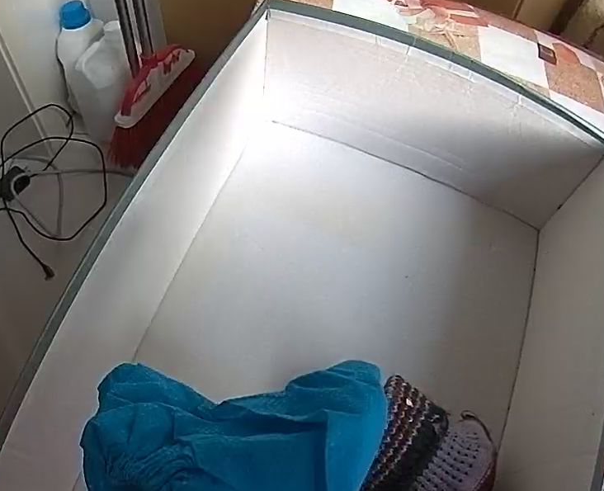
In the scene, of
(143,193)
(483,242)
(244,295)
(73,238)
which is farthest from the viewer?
(73,238)

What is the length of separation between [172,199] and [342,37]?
5.14 inches

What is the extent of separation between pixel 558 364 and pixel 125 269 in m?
0.204

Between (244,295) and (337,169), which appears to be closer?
(244,295)

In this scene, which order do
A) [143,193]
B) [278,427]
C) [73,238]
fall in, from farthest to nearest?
[73,238]
[143,193]
[278,427]

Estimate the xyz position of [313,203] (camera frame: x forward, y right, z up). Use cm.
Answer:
(30.5, 0.7, 2.5)

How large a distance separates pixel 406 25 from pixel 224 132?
0.800 feet

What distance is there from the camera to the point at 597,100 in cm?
41.8

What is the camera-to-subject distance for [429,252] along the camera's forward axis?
29.8 cm

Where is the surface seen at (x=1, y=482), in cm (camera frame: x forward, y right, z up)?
(13.2, -10.0, -7.4)

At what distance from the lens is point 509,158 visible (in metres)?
0.286

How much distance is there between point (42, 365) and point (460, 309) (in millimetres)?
221

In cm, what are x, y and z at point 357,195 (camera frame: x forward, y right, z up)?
(31.1, 3.4, 3.1)

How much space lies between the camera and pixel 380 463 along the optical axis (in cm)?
19.3

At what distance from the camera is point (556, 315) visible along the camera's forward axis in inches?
9.67

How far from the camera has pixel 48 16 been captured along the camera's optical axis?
0.863 m

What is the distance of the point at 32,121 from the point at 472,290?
91.9 centimetres

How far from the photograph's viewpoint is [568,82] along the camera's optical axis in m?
0.421

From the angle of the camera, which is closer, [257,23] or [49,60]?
[257,23]

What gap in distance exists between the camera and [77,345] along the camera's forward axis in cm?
17.2

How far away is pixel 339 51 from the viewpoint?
0.273 metres

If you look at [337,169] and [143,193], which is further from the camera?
[337,169]

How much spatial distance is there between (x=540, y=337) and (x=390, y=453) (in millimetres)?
120
